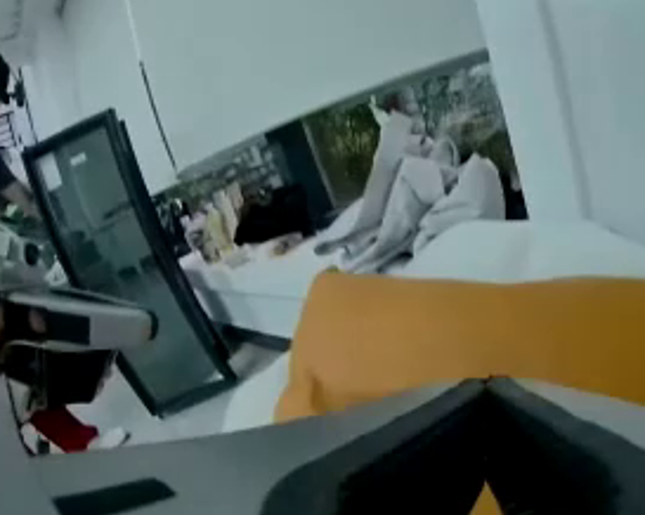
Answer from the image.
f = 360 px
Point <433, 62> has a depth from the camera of 693 millimeters.
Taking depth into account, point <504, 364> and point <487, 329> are 41 millimeters apart.
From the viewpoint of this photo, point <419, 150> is 692 millimeters away.
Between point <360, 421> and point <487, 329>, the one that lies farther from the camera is point <487, 329>.
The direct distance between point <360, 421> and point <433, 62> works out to 799 millimeters.
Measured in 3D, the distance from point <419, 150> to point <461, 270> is 297 millimeters.
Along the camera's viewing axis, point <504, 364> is 302 millimeters out.
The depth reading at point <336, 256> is 1033 millimeters.
